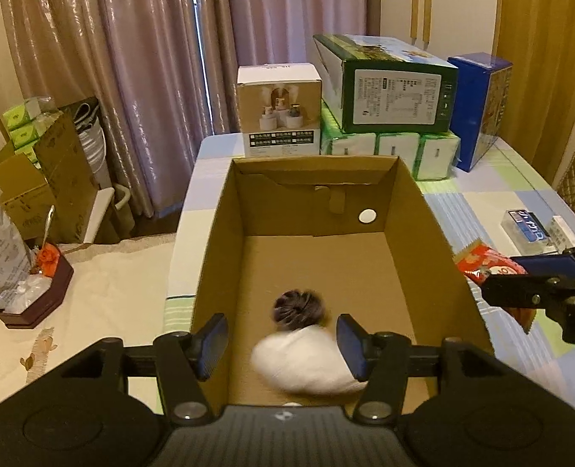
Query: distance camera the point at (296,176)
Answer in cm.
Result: 39.1 cm
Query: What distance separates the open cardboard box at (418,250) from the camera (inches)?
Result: 12.9 in
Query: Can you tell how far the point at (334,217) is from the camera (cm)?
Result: 43.6 cm
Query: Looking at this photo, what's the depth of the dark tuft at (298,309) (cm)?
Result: 32.9 cm
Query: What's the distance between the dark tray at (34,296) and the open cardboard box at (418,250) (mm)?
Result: 903 mm
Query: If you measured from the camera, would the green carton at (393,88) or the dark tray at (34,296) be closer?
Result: the green carton
